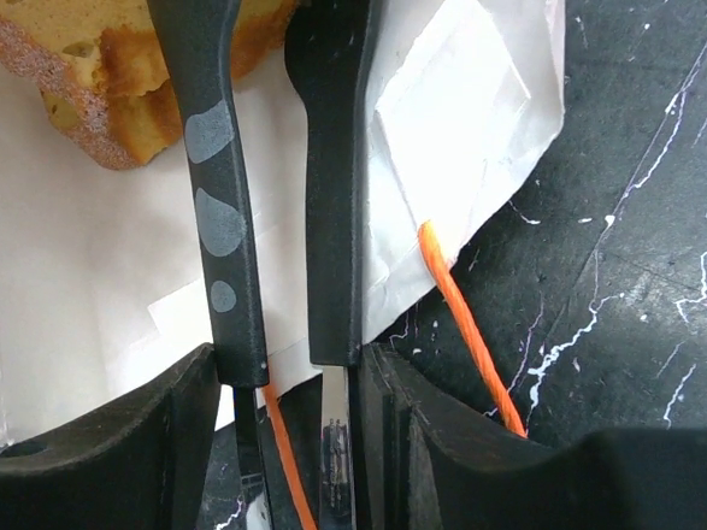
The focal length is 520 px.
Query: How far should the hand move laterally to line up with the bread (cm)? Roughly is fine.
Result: left by 6
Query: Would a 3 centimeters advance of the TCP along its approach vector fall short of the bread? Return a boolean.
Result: True
